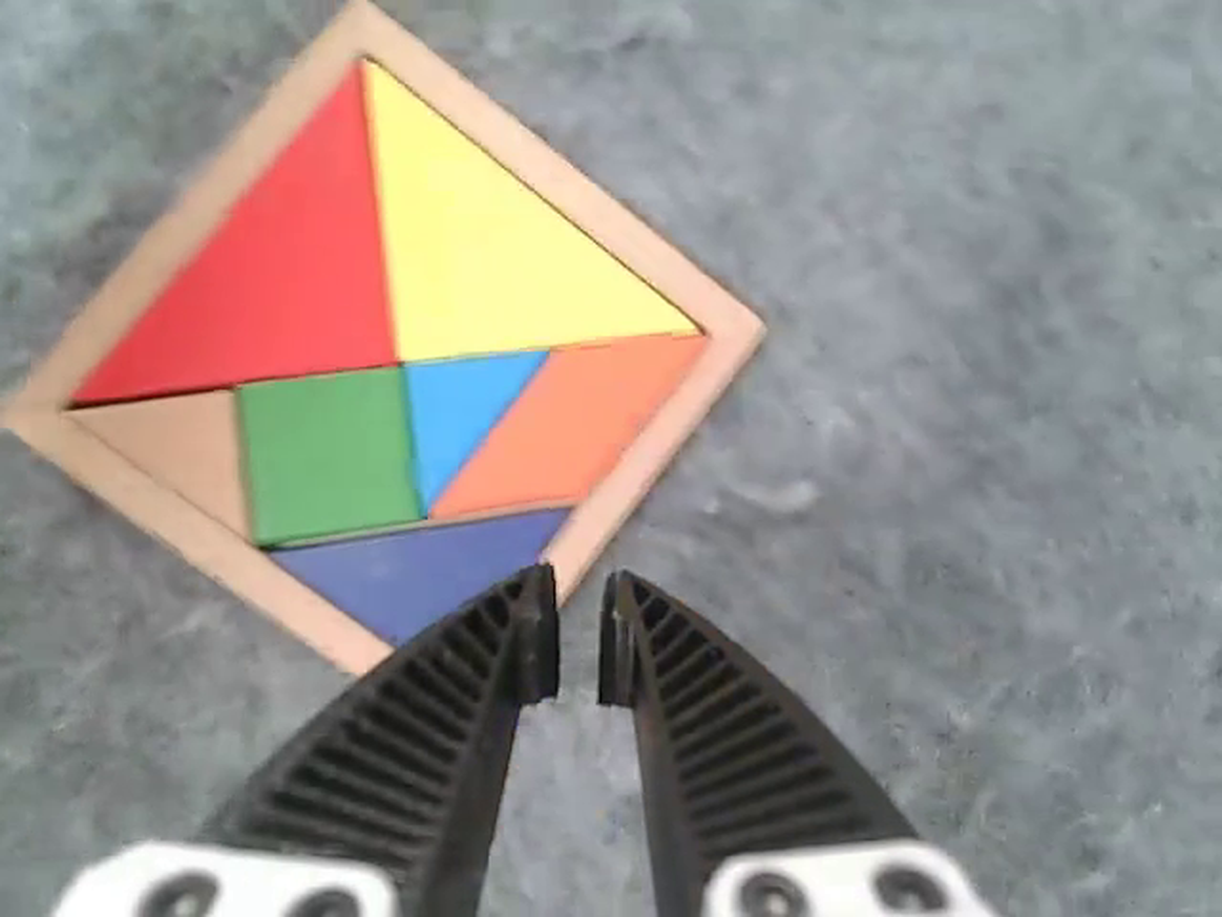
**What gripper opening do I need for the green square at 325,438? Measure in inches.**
Somewhere near 1.4 inches.

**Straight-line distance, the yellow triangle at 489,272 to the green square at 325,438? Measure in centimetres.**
Roughly 5.3 centimetres in a straight line.

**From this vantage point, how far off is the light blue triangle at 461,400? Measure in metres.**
Roughly 0.199 metres from the viewpoint.

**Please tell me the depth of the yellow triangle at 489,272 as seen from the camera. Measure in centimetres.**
That's 19.9 centimetres.

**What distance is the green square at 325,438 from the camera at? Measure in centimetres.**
The green square at 325,438 sits about 19.5 centimetres away.

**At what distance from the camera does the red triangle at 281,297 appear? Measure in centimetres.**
Somewhere near 19.4 centimetres.

